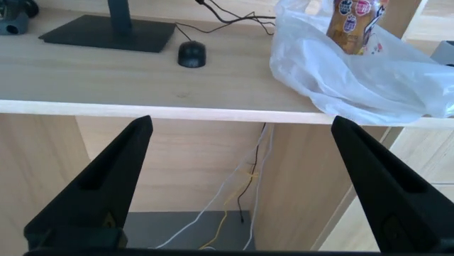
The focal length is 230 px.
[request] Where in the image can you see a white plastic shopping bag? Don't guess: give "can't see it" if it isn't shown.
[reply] [355, 78]
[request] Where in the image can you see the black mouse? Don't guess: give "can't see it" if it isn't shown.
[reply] [192, 54]
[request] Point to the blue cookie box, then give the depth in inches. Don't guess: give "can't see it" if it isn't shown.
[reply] can't see it
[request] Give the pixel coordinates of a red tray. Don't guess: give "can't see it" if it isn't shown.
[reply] can't see it
